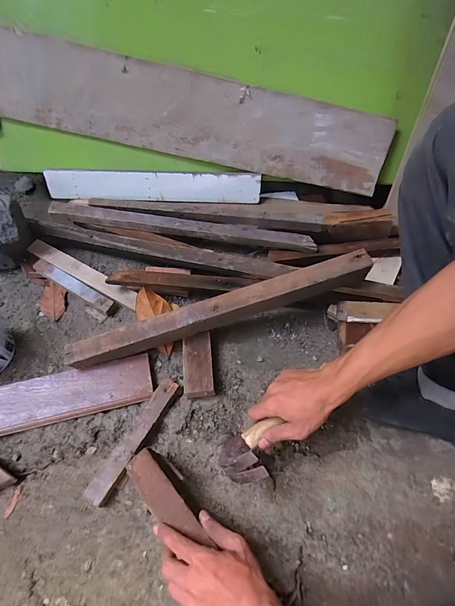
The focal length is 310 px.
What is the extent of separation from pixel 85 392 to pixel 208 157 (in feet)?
1.839

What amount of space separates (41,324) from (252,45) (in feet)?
2.522

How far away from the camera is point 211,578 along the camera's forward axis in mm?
346

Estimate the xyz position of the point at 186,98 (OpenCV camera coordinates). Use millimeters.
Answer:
(-89, -446, 681)

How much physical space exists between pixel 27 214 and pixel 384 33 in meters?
0.986

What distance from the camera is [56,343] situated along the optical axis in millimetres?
603

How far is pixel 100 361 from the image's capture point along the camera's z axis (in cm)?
57.3

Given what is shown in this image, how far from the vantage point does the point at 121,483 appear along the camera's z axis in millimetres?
483

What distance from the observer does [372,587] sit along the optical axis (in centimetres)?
43.3

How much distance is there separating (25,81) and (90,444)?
2.367ft

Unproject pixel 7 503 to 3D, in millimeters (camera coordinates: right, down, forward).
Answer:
(-327, 298, 464)

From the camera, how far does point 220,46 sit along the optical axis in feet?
2.367

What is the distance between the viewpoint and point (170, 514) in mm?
410

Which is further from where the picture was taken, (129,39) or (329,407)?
(129,39)

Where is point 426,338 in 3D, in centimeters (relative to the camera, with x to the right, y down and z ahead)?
(20.6, 3.7, 32.3)

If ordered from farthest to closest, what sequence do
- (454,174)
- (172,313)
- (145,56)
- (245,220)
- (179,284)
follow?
(145,56), (245,220), (179,284), (172,313), (454,174)

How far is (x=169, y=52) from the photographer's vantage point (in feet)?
2.456

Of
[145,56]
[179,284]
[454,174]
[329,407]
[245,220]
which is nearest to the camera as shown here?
[454,174]

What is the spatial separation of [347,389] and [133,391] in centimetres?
36.1

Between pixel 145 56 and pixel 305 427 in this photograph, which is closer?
pixel 305 427

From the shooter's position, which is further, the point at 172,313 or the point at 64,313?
the point at 64,313

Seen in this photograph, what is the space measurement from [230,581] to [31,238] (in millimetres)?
733

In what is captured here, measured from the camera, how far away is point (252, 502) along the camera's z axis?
1.556 ft
